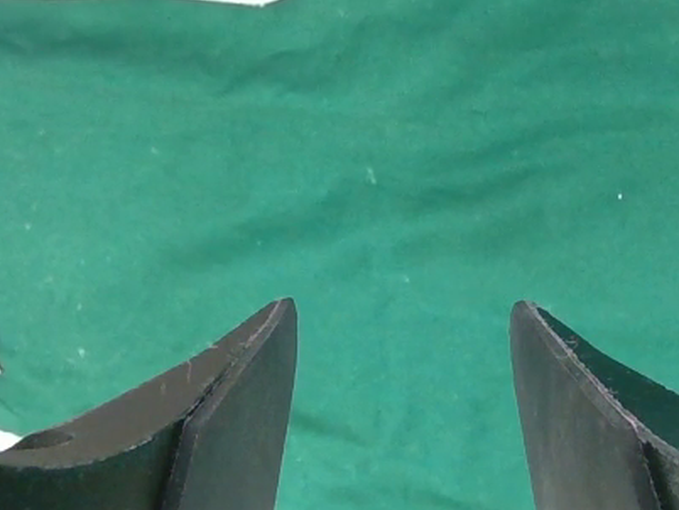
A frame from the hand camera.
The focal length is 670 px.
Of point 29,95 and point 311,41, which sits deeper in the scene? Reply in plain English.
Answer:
Between point 311,41 and point 29,95, the one that lies farther from the camera is point 29,95.
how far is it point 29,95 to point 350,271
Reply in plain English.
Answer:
Point 350,271 lies at a distance from point 29,95 of about 0.178m.
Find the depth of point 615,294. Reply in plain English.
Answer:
In camera coordinates, point 615,294 has a depth of 0.240m.
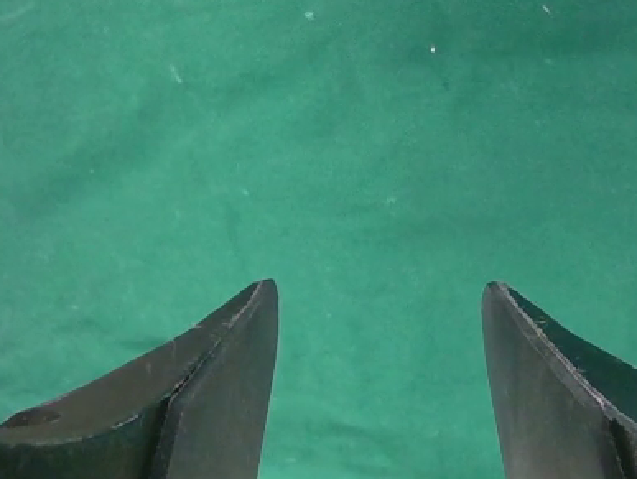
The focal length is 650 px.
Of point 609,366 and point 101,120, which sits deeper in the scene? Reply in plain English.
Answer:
Between point 101,120 and point 609,366, the one that lies farther from the camera is point 101,120.
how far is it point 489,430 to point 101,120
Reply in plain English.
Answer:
Point 101,120 lies at a distance from point 489,430 of about 0.208m.
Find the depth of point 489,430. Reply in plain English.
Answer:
In camera coordinates, point 489,430 has a depth of 0.281m.
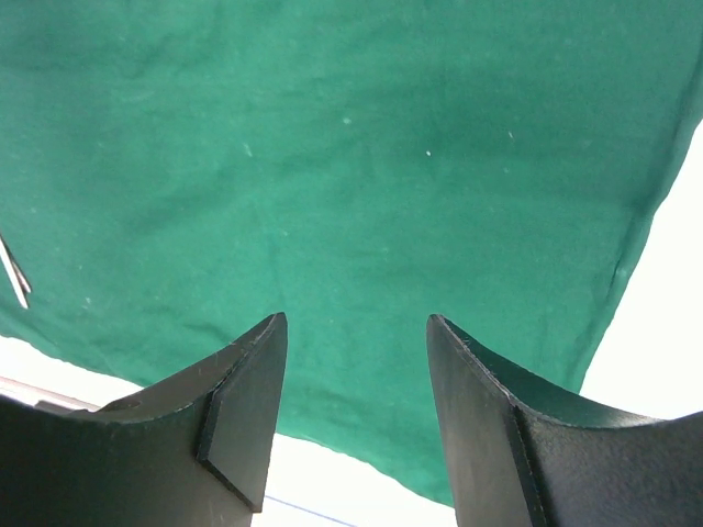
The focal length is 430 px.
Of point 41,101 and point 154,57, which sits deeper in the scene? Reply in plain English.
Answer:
Between point 154,57 and point 41,101, the one that lies farther from the camera is point 41,101.
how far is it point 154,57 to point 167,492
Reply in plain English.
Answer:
Point 167,492 lies at a distance from point 154,57 of about 0.211m.
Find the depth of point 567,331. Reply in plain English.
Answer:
In camera coordinates, point 567,331 has a depth of 0.214m.
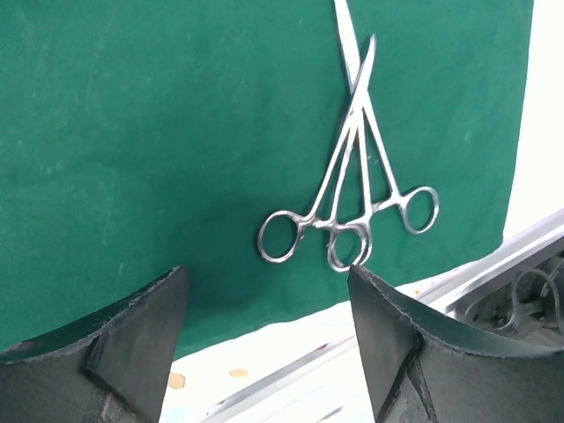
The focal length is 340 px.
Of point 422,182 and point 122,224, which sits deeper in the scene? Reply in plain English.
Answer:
Between point 122,224 and point 422,182, the one that lies farther from the camera is point 422,182.
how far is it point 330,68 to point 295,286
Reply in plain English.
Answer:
Point 295,286 lies at a distance from point 330,68 of about 0.119m.
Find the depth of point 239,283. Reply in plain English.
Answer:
In camera coordinates, point 239,283 has a depth of 0.185m.
